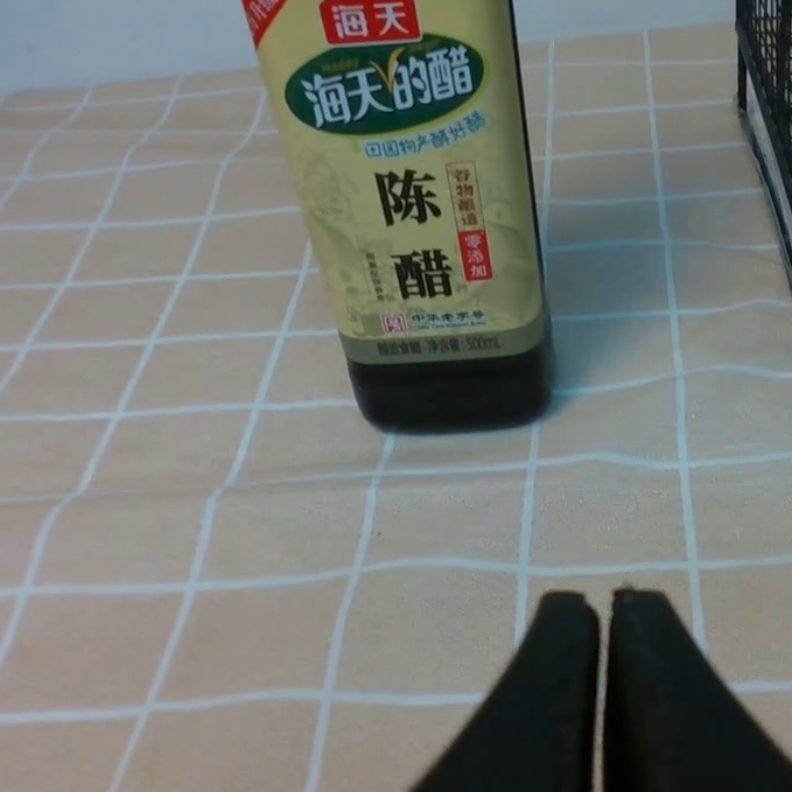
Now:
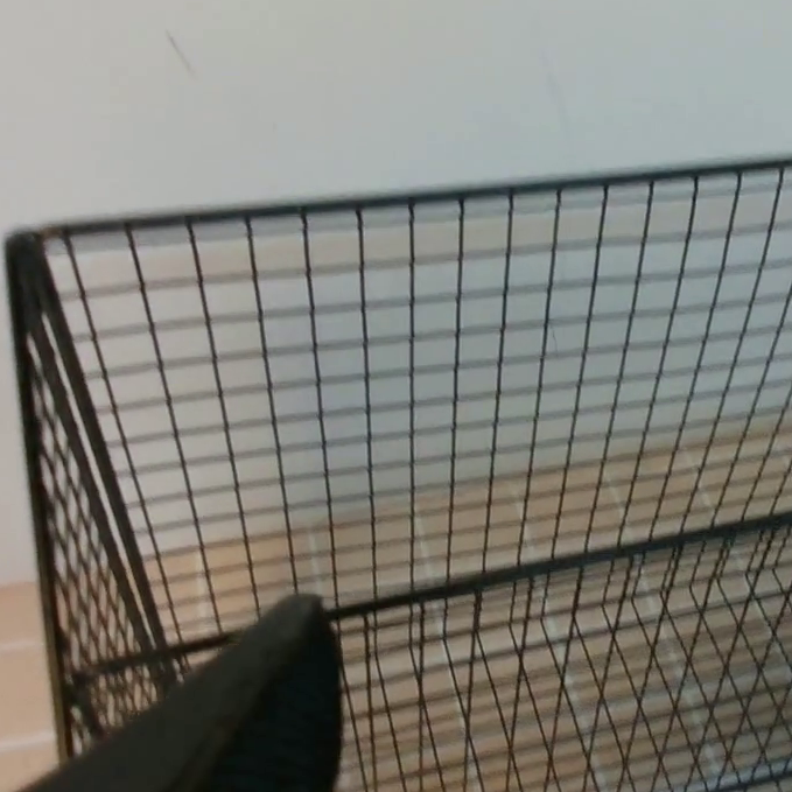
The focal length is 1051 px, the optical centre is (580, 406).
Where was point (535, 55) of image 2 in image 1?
out of view
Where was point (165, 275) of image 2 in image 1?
out of view
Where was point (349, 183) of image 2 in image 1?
out of view
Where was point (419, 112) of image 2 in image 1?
out of view
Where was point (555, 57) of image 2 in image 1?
out of view
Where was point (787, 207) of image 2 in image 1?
out of view
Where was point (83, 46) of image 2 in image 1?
out of view
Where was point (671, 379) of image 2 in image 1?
out of view
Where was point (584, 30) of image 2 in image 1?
out of view
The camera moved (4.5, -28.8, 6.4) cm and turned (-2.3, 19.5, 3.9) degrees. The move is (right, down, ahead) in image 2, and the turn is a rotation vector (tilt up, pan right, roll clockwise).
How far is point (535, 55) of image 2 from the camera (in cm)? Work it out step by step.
Match in image 1: out of view, so can't triangulate
Depth by eye ≈ 33.7 cm
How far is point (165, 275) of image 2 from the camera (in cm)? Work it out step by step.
Match in image 1: out of view, so can't triangulate
Depth by eye ≈ 34.0 cm
